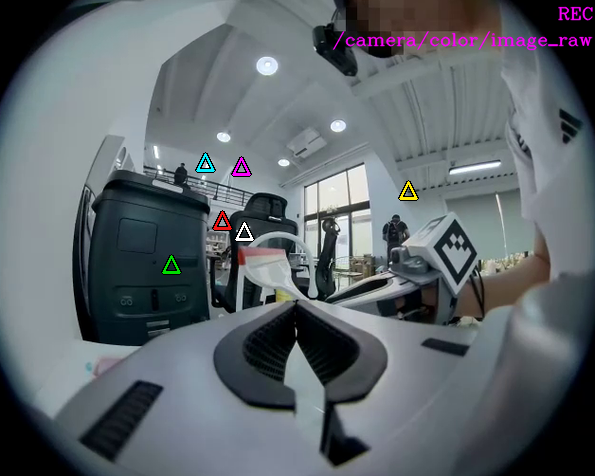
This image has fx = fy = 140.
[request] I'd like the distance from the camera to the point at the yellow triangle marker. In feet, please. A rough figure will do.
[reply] 11 feet
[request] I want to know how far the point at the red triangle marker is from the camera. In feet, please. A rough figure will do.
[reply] 17 feet
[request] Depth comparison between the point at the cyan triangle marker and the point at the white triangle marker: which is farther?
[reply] the point at the cyan triangle marker
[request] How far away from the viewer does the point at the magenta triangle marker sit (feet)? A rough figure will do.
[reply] 17 feet
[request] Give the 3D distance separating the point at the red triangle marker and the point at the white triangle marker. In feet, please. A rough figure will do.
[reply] 17 feet
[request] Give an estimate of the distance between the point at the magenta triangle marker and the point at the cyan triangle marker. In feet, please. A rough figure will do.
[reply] 5 feet
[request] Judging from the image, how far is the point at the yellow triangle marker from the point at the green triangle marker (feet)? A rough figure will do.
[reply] 15 feet
